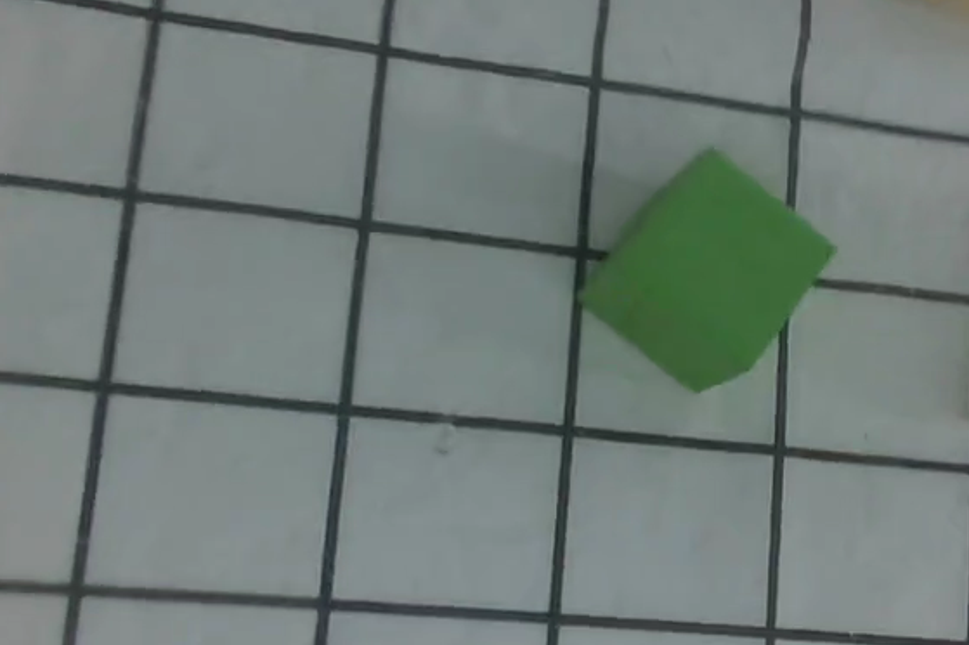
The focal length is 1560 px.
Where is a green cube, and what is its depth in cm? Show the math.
Location: (708, 274)
Edges: (645, 353), (770, 196)
Apparent size = √((770 - 645)² + (353 - 196)²) = 201 px
Real size ≈ 4.2 cm
Distance from the camera = focal length · real size / apparent size = 1560 · 4.2 / 201 = 32.6 cm
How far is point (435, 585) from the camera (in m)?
0.324
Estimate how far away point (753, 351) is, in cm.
31.0
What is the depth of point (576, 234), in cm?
34.4
